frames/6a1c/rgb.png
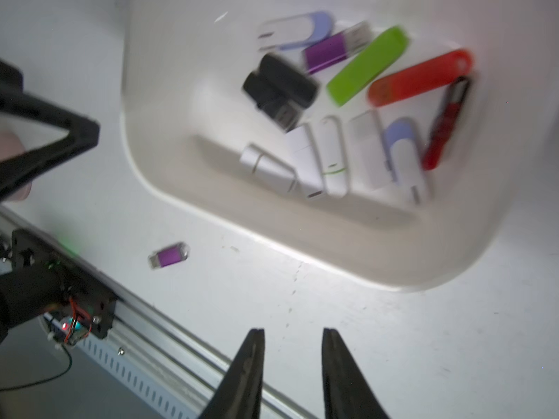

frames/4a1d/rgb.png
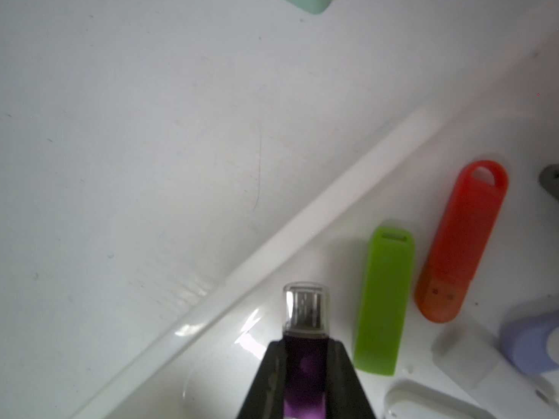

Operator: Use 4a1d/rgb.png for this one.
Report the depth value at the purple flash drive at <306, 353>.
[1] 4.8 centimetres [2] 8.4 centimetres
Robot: [2]
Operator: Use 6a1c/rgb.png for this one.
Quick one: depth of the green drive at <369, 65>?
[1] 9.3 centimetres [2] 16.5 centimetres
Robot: [2]
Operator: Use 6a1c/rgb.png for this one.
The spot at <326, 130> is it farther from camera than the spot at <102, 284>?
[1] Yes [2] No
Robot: [2]
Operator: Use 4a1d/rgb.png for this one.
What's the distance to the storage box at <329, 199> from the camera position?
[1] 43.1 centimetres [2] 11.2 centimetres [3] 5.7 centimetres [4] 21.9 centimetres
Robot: [2]
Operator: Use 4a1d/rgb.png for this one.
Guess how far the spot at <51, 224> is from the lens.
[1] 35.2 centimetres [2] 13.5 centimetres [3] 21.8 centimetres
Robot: [2]
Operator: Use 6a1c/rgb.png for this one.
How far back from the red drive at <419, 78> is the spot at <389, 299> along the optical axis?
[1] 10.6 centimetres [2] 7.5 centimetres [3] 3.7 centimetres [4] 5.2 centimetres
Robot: [3]
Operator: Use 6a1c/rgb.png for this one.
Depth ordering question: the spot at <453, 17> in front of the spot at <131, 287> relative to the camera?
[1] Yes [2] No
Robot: [1]
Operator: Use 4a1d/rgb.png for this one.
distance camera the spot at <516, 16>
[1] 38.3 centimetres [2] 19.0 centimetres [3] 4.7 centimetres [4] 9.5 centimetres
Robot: [4]
